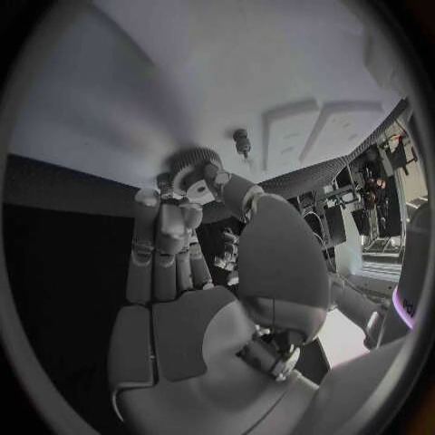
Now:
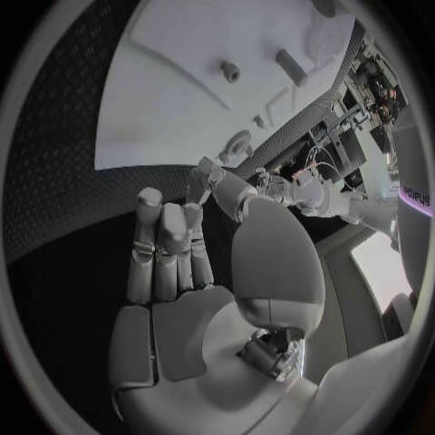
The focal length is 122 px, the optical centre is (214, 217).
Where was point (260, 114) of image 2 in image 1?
[249, 130]
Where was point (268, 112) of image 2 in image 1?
[266, 135]
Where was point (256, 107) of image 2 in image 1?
[242, 102]
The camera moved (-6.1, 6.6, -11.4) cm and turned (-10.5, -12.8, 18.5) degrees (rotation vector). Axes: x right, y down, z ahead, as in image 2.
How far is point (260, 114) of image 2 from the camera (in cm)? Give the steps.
In image 1: (249, 130)
Lens distortion: too large to triangulate
Depth by eye ≈ 19.3 cm
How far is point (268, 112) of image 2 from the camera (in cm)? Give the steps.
In image 1: (266, 135)
Lens distortion: too large to triangulate
Depth by eye ≈ 19.3 cm
